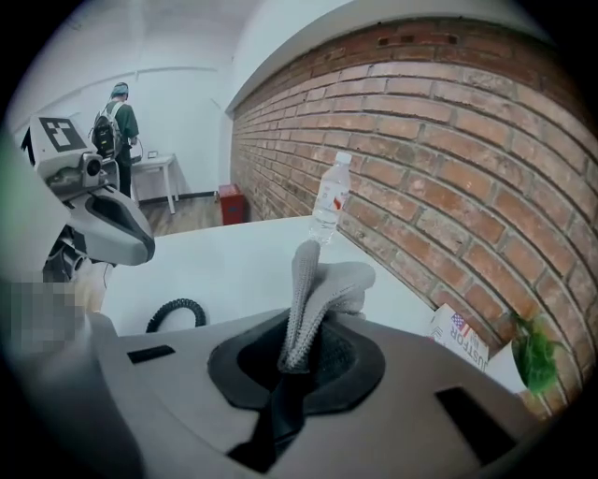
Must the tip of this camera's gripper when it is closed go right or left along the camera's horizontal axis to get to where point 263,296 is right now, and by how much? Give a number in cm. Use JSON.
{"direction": "left", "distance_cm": 5.6}

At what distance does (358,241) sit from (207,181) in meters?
2.617

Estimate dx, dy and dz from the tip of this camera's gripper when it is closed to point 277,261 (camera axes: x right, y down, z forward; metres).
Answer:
(-0.045, -0.006, 0.191)

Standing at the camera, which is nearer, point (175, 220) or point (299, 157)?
point (299, 157)

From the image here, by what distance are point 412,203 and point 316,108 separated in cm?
48.6

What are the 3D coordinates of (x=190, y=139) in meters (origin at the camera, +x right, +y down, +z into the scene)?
(-1.699, -1.519, 1.566)

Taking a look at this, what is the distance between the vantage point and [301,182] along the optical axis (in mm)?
583

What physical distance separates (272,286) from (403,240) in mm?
312

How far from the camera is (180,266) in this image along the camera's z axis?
22.4cm

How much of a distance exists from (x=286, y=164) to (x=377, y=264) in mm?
605

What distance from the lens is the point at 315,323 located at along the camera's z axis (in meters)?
0.075

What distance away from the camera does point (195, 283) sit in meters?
0.208

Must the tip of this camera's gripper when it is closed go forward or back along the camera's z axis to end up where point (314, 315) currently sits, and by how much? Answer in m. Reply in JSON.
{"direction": "back", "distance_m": 0.028}

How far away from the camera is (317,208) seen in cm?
33.2

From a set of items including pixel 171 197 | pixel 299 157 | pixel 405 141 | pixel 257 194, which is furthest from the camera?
pixel 171 197

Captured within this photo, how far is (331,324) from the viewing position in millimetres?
75

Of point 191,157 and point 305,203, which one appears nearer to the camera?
point 305,203

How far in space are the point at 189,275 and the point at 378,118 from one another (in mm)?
555

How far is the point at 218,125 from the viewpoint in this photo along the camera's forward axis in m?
1.636

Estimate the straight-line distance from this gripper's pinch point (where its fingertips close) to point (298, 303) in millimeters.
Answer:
19

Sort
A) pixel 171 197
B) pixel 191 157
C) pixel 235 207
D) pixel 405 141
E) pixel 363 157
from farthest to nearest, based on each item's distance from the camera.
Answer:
pixel 191 157, pixel 171 197, pixel 235 207, pixel 363 157, pixel 405 141

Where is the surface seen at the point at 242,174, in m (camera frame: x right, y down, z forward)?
(-0.639, -0.703, 1.396)

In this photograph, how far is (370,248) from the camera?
0.376m

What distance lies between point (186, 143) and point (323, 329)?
9.104ft

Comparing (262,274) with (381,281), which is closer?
(262,274)

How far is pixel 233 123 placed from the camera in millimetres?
1630

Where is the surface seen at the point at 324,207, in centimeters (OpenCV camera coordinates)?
(5.3, -7.2, 31.2)
